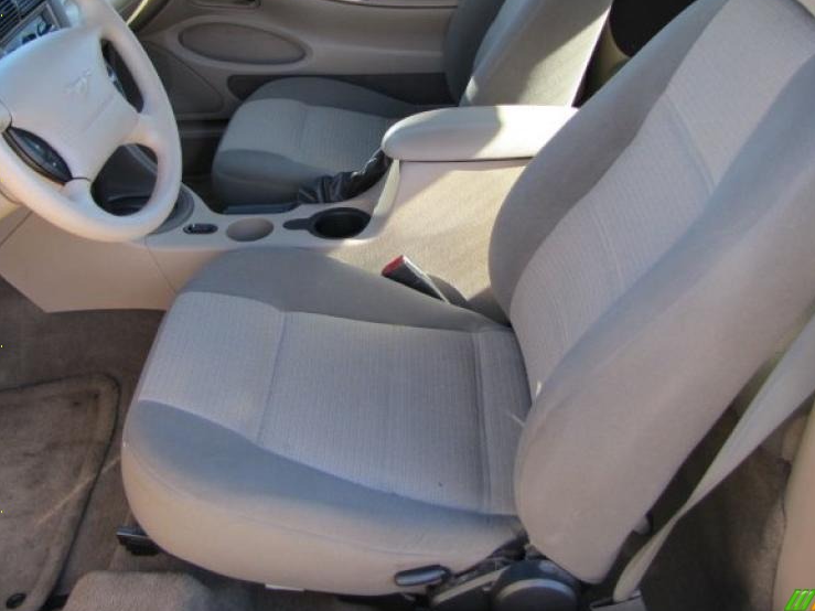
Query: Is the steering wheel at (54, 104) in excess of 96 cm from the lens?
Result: Yes
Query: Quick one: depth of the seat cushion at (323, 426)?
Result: 146 cm
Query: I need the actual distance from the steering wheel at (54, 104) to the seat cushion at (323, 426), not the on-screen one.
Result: 48 cm
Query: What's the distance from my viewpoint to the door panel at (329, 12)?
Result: 247 cm
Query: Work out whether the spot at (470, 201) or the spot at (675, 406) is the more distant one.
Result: The spot at (470, 201)
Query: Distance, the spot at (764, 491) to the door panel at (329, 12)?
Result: 140 cm
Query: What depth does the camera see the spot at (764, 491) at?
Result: 133 cm
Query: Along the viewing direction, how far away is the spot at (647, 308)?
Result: 120 cm
